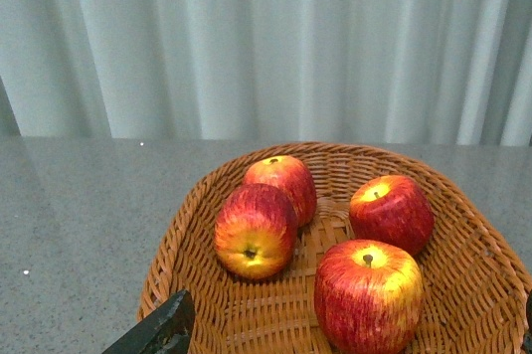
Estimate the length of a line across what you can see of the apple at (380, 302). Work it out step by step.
True span ≈ 6.5 cm
Edge pixels: (314, 289), (421, 310)
Span in pixels = √((421 - 314)² + (310 - 289)²) = 109 px
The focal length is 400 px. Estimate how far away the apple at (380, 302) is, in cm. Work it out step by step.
Depth = focal length · true span / span in pixels = 400 · 6.5 / 109 = 23.9 cm
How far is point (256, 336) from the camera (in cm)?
27.1
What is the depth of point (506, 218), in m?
0.444
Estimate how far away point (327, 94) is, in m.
0.629
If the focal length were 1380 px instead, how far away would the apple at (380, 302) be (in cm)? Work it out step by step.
Depth = focal length · true span / span in pixels = 1380 · 6.5 / 109 = 82.3 cm
